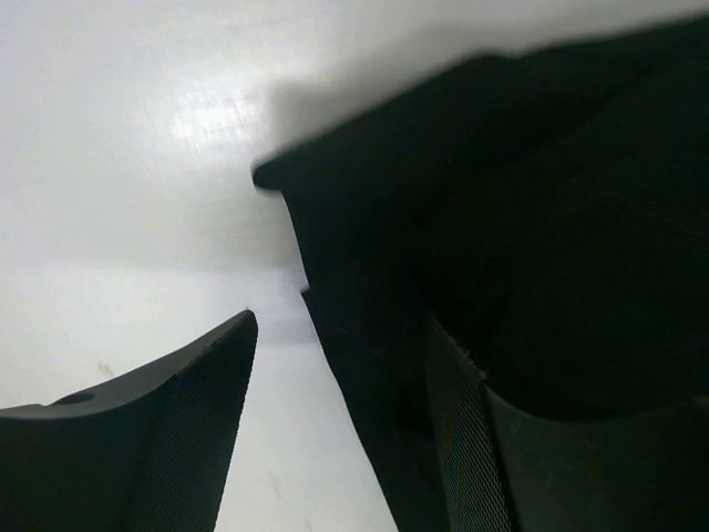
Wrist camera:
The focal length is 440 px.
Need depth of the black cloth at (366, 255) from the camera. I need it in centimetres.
15.3 centimetres
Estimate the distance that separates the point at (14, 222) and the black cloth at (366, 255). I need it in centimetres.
13.4 centimetres
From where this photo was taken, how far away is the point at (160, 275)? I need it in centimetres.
17.0 centimetres
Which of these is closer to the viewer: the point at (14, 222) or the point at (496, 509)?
The point at (496, 509)
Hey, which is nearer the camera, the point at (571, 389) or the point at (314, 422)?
The point at (571, 389)
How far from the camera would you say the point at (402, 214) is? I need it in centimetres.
14.5 centimetres
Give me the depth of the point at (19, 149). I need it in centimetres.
15.0 centimetres
